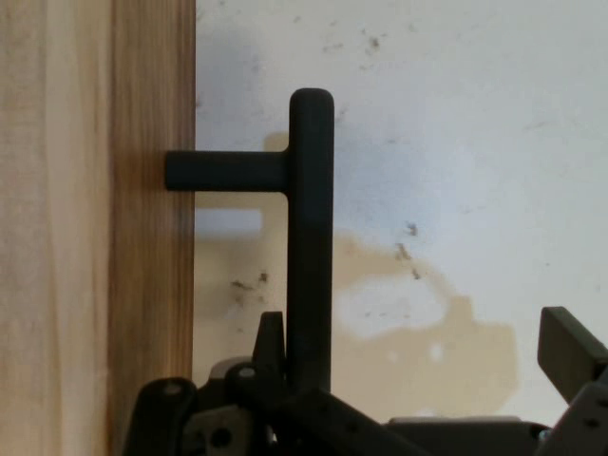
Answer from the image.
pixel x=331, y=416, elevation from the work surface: 15 cm
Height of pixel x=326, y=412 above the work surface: 15 cm
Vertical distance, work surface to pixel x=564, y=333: 10 cm
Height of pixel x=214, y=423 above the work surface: 14 cm
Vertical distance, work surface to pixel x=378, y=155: 0 cm
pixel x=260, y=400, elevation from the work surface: 14 cm
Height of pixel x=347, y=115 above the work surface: 0 cm
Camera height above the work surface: 26 cm
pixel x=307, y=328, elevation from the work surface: 8 cm
